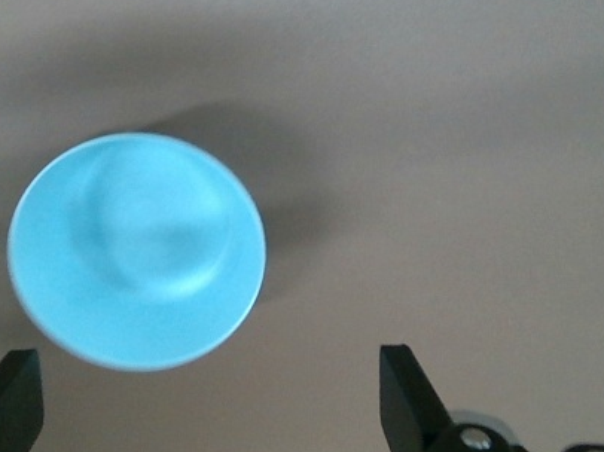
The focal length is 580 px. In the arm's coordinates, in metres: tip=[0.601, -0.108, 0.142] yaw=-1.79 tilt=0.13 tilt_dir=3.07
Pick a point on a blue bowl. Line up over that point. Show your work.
Blue bowl: at (137, 240)
Spot straight below the gripper: (220, 195)
Error right in the picture: about -0.046 m
Error up in the picture: about -0.027 m
Picture right, in the arm's axes = (cos(yaw), sin(yaw)) = (cos(-1.79), sin(-1.79)) = (-0.217, -0.976)
Picture up, in the arm's axes = (-sin(yaw), cos(yaw)) = (0.976, -0.217)
Move = error right * picture right + error up * picture up = -0.046 * (-0.217, -0.976) + (-0.027) * (0.976, -0.217) = (-0.016, 0.051) m
New position = tip + move = (0.601, -0.108) + (-0.016, 0.051) = (0.585, -0.057) m
Length of the move = sqrt((-0.016)^2 + 0.051^2) = 0.053 m
Lined up before the move (within 0.02 m)? 0.053 >= 0.02, so no
